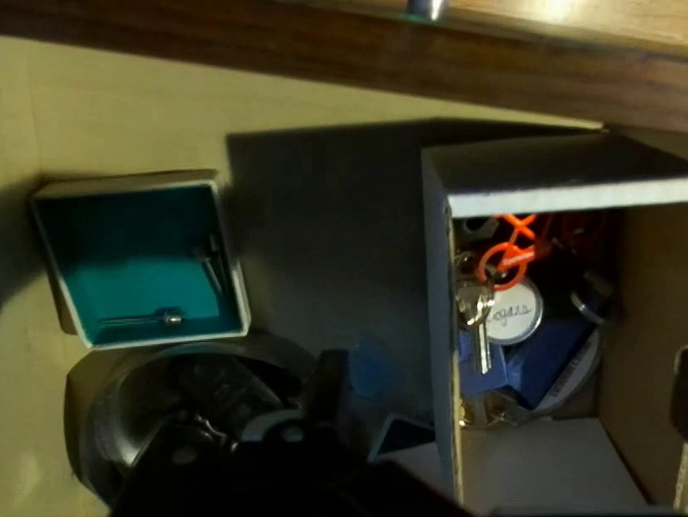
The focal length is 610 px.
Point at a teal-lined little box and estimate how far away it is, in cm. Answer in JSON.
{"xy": [145, 265], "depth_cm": 26.2}
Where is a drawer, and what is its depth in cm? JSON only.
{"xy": [3, 114], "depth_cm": 22.0}
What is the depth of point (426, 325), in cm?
29.5
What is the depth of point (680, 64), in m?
0.151
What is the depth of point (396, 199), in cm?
26.6
